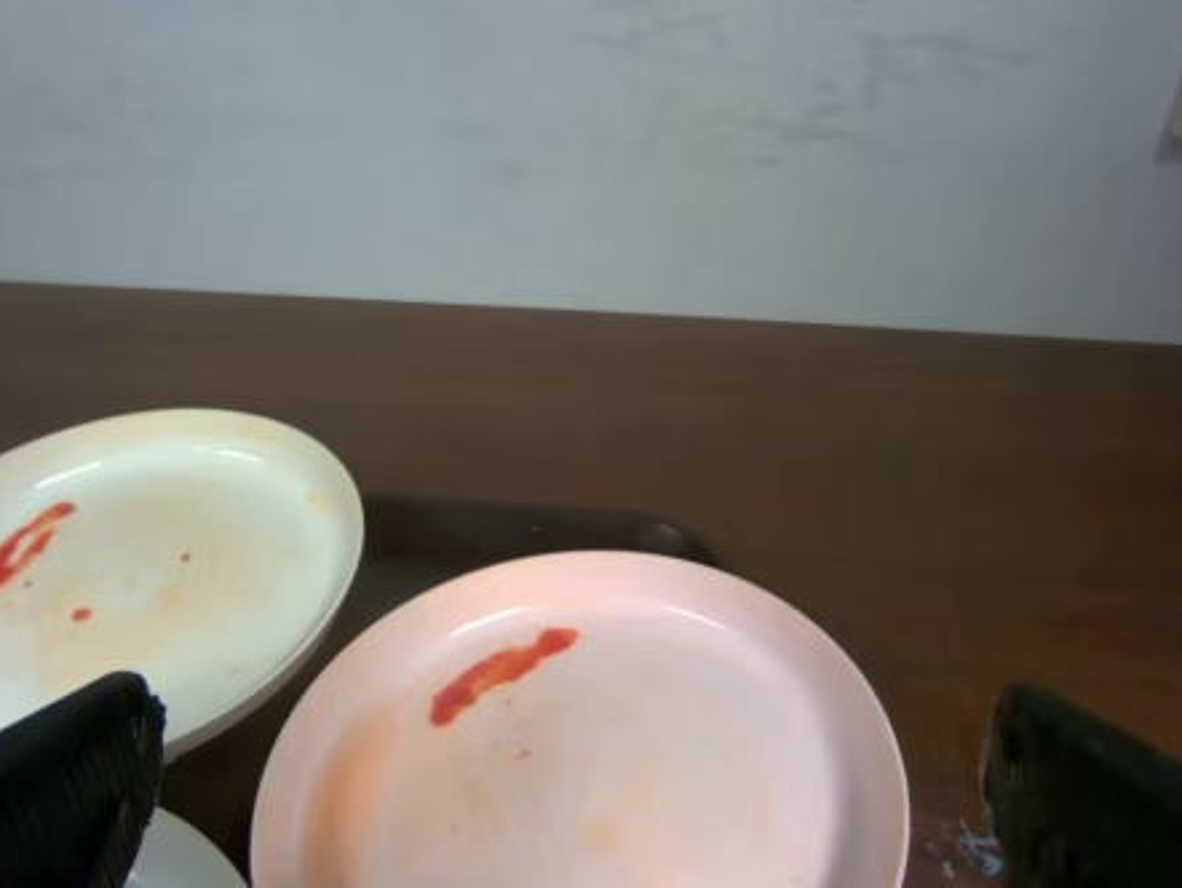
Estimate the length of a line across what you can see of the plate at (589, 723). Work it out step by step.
Physical size ≈ 18.9 cm
Opposite edges: (290, 720), (886, 720)
Size in the image = 886 − 290 = 596 px
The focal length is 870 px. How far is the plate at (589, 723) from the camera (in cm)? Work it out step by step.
Distance from the camera = focal length × physical size / size in the image = 870 × 18.9 / 596 = 27.6 cm
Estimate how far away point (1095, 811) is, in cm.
7.5
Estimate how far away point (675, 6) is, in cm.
54.5
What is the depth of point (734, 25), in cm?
54.6
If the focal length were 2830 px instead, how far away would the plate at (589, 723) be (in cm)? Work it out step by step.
Distance from the camera = focal length × physical size / size in the image = 2830 × 18.9 / 596 = 89.7 cm
